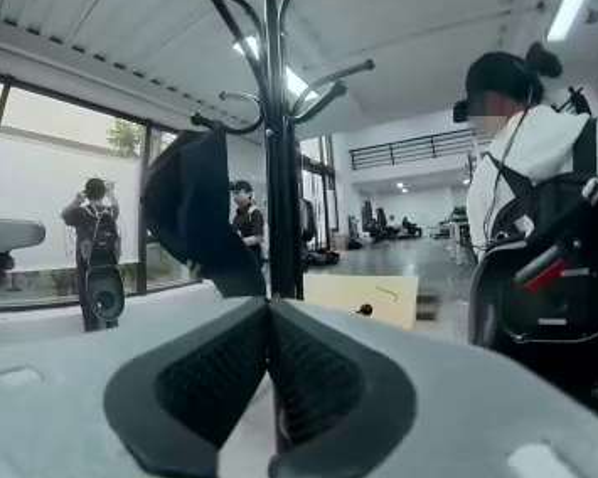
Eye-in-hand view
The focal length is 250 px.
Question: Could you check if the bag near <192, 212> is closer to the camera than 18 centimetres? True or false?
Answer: False

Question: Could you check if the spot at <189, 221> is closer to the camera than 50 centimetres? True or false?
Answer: True

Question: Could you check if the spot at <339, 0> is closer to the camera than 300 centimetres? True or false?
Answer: True

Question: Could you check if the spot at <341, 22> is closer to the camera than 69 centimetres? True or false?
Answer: False

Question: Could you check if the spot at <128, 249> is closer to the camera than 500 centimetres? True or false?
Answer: True

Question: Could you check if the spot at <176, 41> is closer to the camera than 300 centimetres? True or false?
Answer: True

